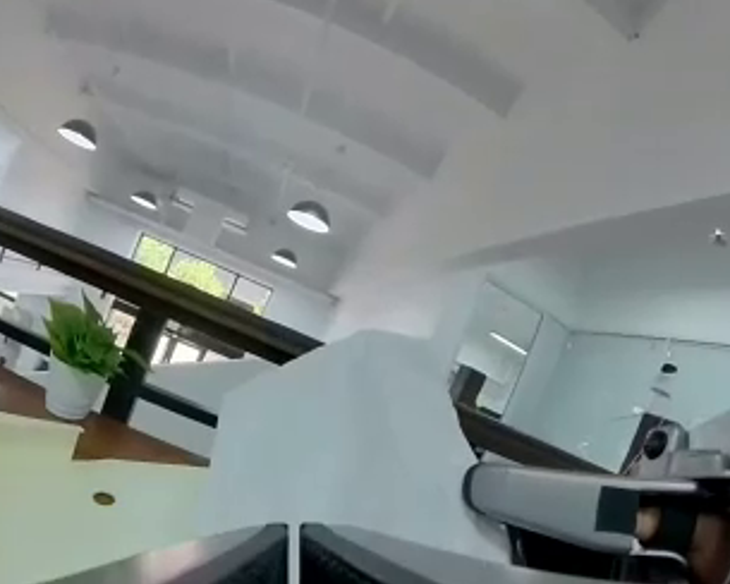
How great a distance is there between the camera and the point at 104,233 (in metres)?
5.079

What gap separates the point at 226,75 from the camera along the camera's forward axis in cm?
367.8

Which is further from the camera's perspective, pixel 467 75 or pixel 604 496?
pixel 467 75

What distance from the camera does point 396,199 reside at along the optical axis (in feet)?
16.766

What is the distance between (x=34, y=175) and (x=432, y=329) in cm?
566.3

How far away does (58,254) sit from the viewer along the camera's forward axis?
0.552 m

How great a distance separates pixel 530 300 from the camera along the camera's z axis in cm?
395.2

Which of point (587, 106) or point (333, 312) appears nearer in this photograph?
point (587, 106)

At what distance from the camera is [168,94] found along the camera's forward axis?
160.48 inches

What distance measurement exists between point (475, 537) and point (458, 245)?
11.214ft

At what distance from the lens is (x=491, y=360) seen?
3.779m

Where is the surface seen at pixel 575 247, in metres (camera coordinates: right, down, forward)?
(1.367, -0.312, 2.293)

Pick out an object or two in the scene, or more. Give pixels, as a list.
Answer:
- sheet [343,443]

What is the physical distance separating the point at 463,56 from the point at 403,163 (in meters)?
1.602

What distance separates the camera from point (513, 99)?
10.262ft

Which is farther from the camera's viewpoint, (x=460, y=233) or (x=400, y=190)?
(x=400, y=190)

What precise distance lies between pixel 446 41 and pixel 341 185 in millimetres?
2581

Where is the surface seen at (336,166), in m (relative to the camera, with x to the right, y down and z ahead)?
(-0.348, -1.677, 4.788)
